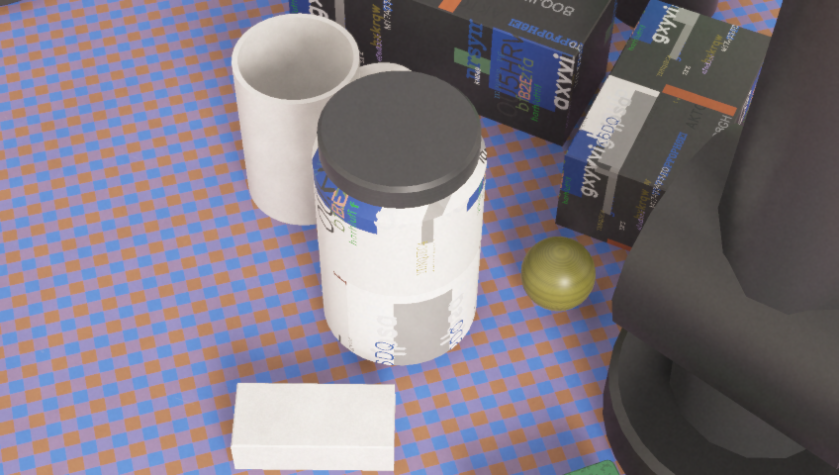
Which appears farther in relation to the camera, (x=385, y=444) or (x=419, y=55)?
(x=419, y=55)

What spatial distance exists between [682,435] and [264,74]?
0.981 ft

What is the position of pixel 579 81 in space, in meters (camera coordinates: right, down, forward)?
(0.092, -0.089, 0.790)

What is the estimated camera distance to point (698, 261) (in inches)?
22.82

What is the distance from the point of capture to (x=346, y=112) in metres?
0.635

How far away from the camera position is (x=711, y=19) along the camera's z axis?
2.614 ft

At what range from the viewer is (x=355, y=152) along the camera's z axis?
2.035 feet

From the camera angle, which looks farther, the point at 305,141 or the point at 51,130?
the point at 51,130

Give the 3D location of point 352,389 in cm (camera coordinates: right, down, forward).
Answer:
(-3.3, 7.6, 68.5)

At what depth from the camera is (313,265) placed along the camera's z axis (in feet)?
2.497

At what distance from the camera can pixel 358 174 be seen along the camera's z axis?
0.612 m

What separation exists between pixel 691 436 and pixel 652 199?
135mm

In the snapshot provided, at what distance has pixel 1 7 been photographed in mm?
885

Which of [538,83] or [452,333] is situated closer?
[452,333]

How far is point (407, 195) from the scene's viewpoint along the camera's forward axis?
24.03 inches

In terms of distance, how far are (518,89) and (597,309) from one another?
14.0 cm

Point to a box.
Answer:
(655, 118)

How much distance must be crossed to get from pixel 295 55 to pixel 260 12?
0.442 ft
